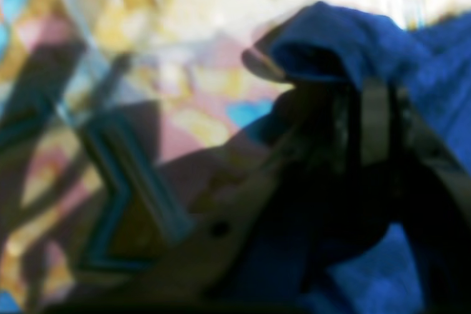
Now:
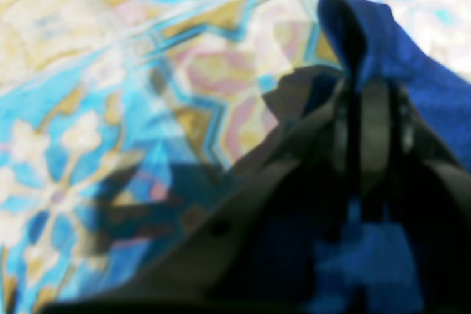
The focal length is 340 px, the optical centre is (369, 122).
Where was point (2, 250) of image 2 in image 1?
out of view
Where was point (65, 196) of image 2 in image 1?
out of view
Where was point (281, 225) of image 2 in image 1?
on the gripper
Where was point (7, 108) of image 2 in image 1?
out of view
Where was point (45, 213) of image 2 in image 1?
out of view
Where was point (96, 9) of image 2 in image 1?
out of view
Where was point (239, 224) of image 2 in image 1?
on the gripper
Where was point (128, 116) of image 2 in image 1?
out of view
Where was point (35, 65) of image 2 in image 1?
out of view
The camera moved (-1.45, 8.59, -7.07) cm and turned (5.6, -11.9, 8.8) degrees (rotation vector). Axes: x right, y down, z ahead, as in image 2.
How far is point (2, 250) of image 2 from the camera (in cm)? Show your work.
In image 1: out of view, so can't triangulate
Depth by eye ≈ 12.5 cm
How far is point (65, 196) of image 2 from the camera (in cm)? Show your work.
In image 1: out of view, so can't triangulate
Depth by eye ≈ 13.2 cm
